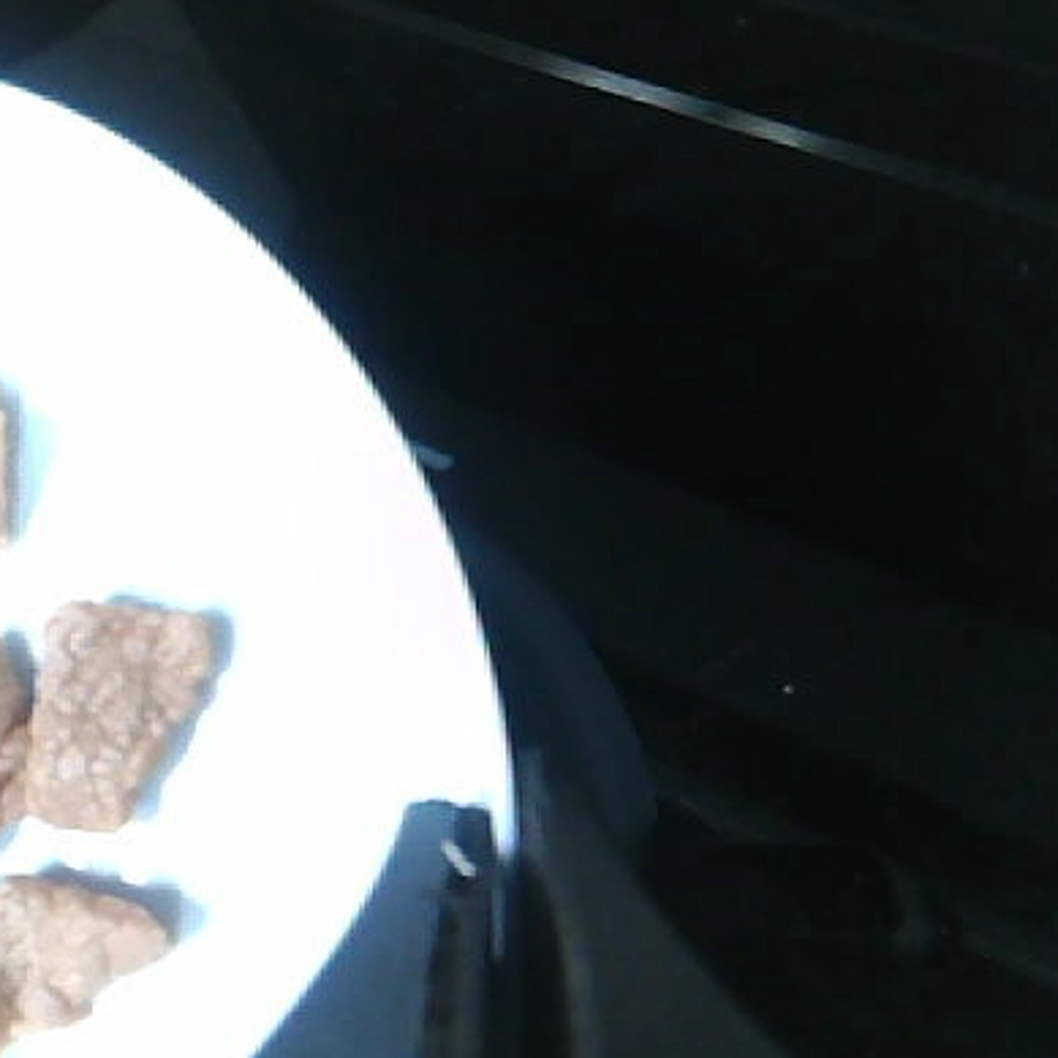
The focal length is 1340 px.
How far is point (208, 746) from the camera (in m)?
0.15
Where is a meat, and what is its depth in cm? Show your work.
Location: (123, 673)
Endpoints: (99, 830), (137, 607)
Size in the image = √((137 − 99)² + (830 − 607)²) = 226 px
Physical size ≈ 2.5 cm
Distance = focal length × physical size ÷ size in the image = 1340 × 2.5 ÷ 226 = 14.8 cm
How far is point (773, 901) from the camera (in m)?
0.17
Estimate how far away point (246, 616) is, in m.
0.15
